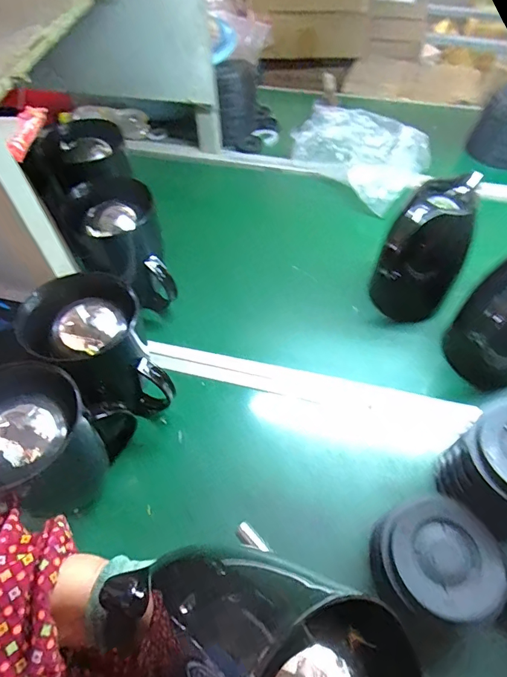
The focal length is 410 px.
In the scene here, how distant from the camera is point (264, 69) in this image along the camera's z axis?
1587mm

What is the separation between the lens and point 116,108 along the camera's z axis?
93.3 cm

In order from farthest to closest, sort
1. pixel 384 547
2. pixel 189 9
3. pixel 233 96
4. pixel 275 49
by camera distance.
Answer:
pixel 275 49
pixel 233 96
pixel 189 9
pixel 384 547

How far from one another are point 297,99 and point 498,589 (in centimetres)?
107.5

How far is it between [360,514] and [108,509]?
31.5cm

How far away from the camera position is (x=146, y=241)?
60.5 centimetres

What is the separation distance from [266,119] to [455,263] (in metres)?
0.659

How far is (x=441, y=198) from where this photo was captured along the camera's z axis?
22.58 inches

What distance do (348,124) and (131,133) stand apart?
520 mm

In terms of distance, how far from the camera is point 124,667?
14.57 inches

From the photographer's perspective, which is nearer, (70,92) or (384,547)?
(384,547)

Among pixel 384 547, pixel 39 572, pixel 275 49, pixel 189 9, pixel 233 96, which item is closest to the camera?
pixel 39 572

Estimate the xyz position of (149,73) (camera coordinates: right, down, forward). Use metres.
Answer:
(-0.224, -0.569, 0.887)

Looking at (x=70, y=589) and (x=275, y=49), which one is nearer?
(x=70, y=589)

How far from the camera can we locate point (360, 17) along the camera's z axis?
1568 millimetres

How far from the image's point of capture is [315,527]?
19.97 inches

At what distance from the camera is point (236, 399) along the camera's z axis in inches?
24.19

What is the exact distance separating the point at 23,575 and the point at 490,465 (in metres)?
0.443

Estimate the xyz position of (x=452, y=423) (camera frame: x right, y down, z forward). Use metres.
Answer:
(0.277, 0.118, 0.576)

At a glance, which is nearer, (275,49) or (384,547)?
(384,547)

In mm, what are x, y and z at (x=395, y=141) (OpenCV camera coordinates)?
(307, -426, 891)

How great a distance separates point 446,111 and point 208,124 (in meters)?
0.557

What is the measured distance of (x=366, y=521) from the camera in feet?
1.656
